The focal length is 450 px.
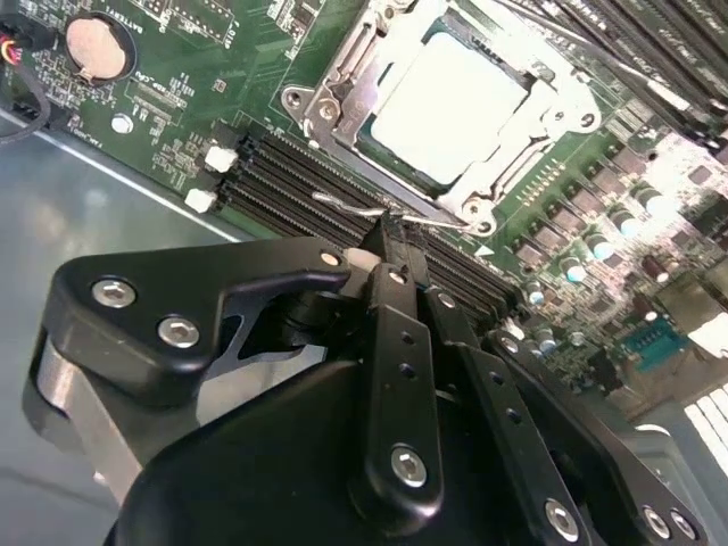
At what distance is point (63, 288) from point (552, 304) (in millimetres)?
202

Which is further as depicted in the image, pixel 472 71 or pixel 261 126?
pixel 261 126

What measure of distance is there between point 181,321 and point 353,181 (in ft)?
0.41

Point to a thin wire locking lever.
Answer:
(370, 213)

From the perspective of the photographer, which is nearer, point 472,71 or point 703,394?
point 472,71

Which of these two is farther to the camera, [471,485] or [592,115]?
[592,115]

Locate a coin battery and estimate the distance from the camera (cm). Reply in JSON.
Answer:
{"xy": [94, 48], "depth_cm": 15.5}

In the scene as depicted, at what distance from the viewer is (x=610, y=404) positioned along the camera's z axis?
0.726 ft

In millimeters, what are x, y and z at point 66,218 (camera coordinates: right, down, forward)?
(-128, -23, 193)

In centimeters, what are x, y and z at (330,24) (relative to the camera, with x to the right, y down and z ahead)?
(-1.1, -8.4, 15.3)

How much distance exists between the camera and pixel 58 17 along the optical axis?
0.510 ft

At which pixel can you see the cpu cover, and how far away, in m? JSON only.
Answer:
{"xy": [331, 105], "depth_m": 0.162}

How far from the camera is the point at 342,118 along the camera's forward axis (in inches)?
6.51

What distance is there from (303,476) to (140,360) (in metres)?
0.03

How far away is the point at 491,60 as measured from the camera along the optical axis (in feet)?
0.50

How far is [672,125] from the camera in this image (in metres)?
0.16

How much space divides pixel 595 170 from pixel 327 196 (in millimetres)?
106

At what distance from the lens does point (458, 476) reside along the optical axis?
0.239ft

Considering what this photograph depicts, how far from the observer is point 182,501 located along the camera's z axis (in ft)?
0.17

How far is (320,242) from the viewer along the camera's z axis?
116mm
